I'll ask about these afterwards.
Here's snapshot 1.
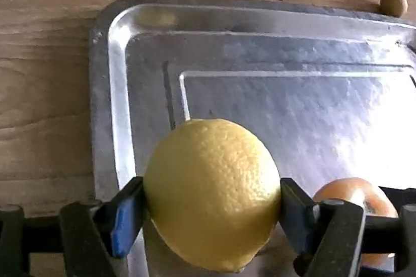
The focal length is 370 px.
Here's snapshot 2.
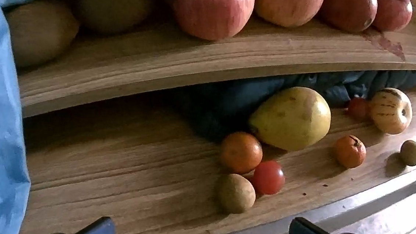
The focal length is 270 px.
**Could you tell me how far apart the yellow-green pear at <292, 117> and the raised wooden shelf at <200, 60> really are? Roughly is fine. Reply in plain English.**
Straight-line distance, the yellow-green pear at <292, 117> to the raised wooden shelf at <200, 60>: 0.08 m.

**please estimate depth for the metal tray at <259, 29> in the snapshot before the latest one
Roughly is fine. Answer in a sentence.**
The camera's distance to the metal tray at <259, 29> in the snapshot before the latest one comes out to 0.25 m.

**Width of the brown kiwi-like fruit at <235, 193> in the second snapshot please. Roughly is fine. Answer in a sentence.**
The estimated width of the brown kiwi-like fruit at <235, 193> in the second snapshot is 0.03 m.

